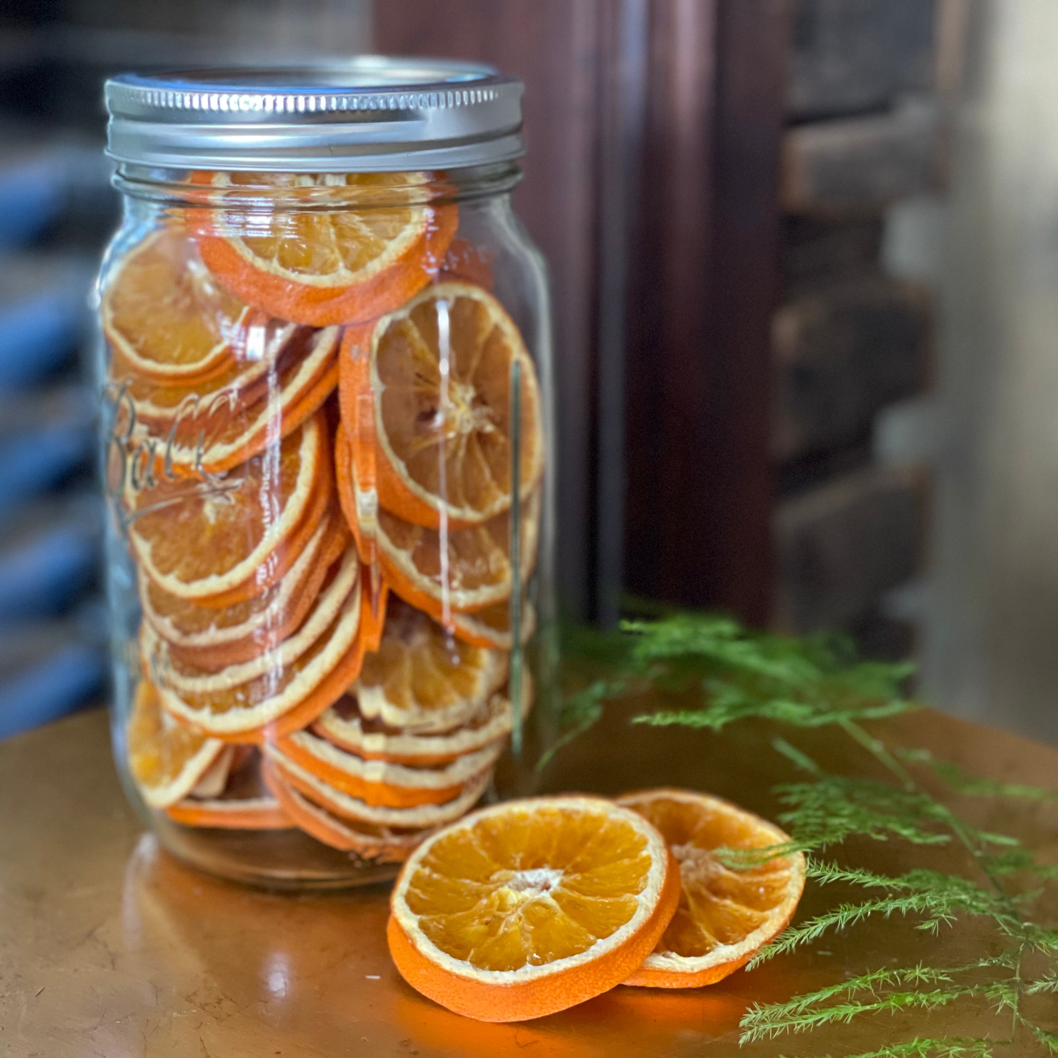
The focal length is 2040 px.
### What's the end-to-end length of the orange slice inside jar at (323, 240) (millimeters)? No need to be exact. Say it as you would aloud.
Fifty-four millimetres

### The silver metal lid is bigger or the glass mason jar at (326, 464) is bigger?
The glass mason jar

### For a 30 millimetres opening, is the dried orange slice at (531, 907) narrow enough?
No

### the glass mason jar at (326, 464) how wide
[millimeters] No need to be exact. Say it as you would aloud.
Ninety-eight millimetres

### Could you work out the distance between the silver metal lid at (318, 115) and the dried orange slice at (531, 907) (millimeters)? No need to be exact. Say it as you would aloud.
One hundred sixty-nine millimetres

